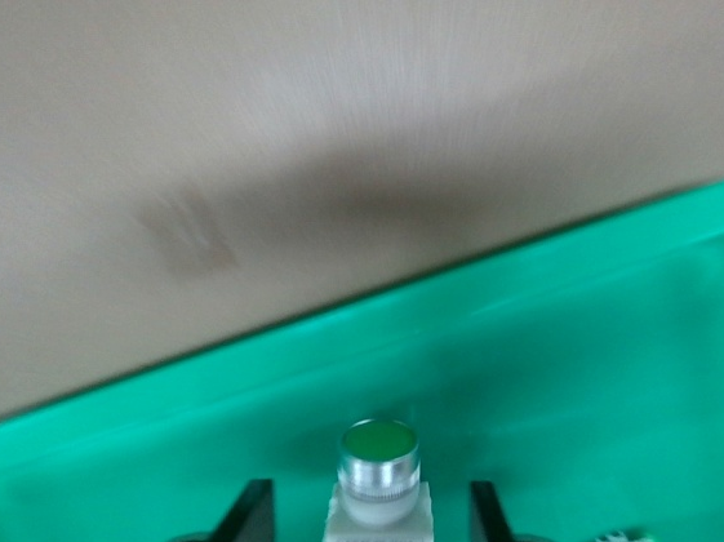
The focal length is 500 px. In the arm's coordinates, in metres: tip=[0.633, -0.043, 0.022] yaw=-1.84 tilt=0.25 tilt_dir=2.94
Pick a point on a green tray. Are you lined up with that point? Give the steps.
Green tray: pixel (612, 368)
Spot straight below the gripper: (371, 504)
Offset right in the image ~ 0.087 m
Offset up in the image ~ 0.034 m
Image right, in the arm's axes = (cos(yaw), sin(yaw)) = (cos(-1.84), sin(-1.84)) = (-0.266, -0.964)
Image up, in the arm's axes = (-sin(yaw), cos(yaw)) = (0.964, -0.266)
Move = offset right * image right + offset up * image up = 0.087 * (-0.266, -0.964) + 0.034 * (0.964, -0.266) = (0.010, -0.093) m
New position = tip + move = (0.633, -0.043) + (0.010, -0.093) = (0.643, -0.136) m
Distance to move = sqrt(0.010**2 + (-0.093)**2) = 0.094 m
Lined up (within 0.02 m)? 0.094 >= 0.02, so no
